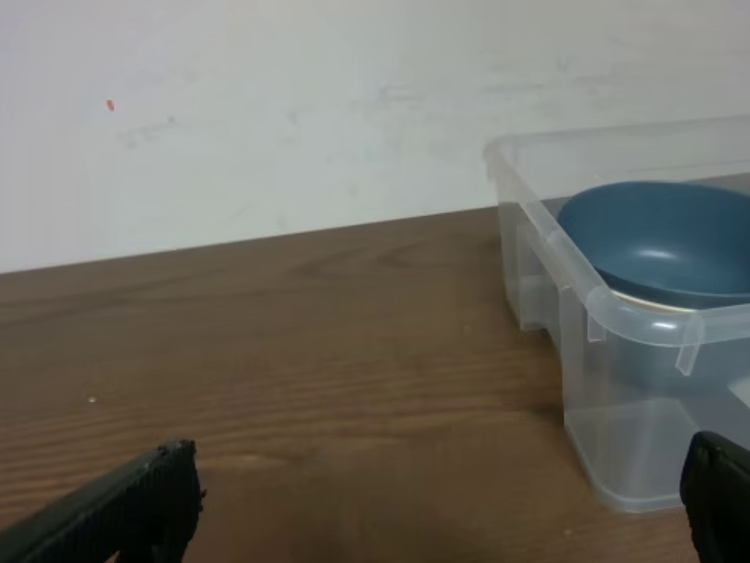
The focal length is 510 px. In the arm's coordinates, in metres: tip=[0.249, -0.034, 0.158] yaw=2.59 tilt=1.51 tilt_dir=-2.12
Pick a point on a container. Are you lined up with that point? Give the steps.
Container: at (744, 369)
Going straight down, the gripper lands: below the picture
Gap right in the picture: about 0.128 m
Gap up in the picture: about 0.097 m
Picture right, in the arm's axes = (cos(yaw), sin(yaw)) = (cos(2.59), sin(2.59)) = (-0.852, 0.524)
Picture up, in the arm's axes = (-sin(yaw), cos(yaw)) = (-0.524, -0.852)
Move = gap right * picture right + gap up * picture up = 0.128 * (-0.852, 0.524) + 0.097 * (-0.524, -0.852) = (-0.160, -0.016) m
Goal = tip + move = (0.249, -0.034) + (-0.160, -0.016) = (0.089, -0.050) m
Distance to move = sqrt((-0.160)^2 + (-0.016)^2) = 0.161 m
Lined up (within 0.02 m)? 0.161 >= 0.02, so no
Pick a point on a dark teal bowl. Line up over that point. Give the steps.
Dark teal bowl: at (692, 244)
Going straight down, the gripper lands: below the picture
Gap right in the picture: about 0.203 m
Gap up in the picture: about 0.295 m
Picture right, in the arm's axes = (cos(yaw), sin(yaw)) = (cos(2.59), sin(2.59)) = (-0.852, 0.524)
Picture up, in the arm's axes = (-sin(yaw), cos(yaw)) = (-0.524, -0.852)
Move = gap right * picture right + gap up * picture up = 0.203 * (-0.852, 0.524) + 0.295 * (-0.524, -0.852) = (-0.328, -0.145) m
Goal = tip + move = (0.249, -0.034) + (-0.328, -0.145) = (-0.079, -0.179) m
Distance to move = sqrt((-0.328)^2 + (-0.145)^2) = 0.359 m
Lined up already (within 0.02 m)? 0.359 >= 0.02, so no
